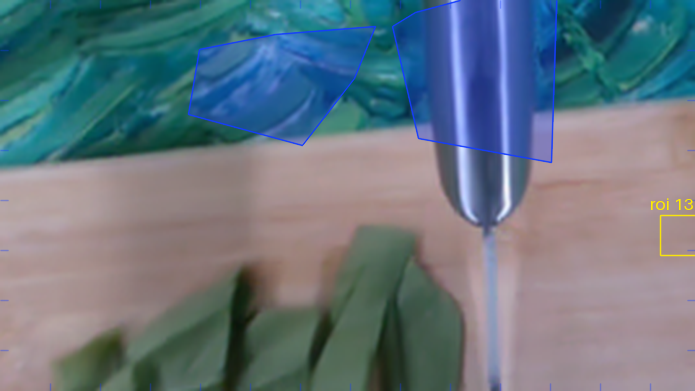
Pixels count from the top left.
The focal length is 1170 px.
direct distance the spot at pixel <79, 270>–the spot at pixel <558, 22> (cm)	14.5
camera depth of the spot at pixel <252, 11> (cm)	33.0
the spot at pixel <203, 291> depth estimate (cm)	30.7
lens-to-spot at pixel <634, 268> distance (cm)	30.3
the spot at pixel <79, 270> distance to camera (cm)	30.7
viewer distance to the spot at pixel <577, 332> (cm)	30.3
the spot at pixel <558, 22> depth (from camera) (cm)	32.7
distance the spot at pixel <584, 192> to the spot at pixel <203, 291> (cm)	10.2
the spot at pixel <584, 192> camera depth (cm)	30.7
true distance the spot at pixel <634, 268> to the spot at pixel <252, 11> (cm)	12.7
